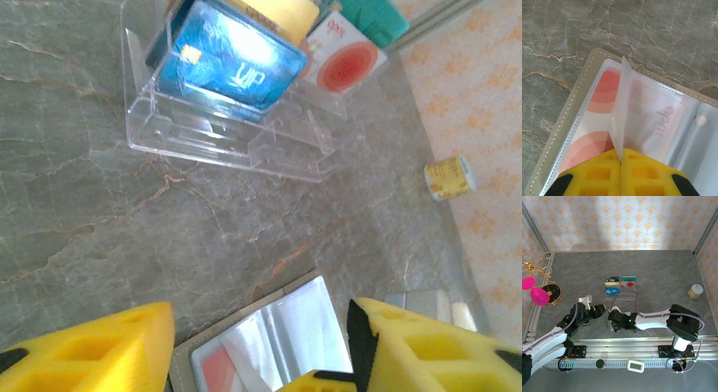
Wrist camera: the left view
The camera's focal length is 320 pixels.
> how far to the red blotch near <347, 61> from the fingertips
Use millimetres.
226 mm, roughly.
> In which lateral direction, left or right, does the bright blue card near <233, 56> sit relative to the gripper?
Left, no doubt.
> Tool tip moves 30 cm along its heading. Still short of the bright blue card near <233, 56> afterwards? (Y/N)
N
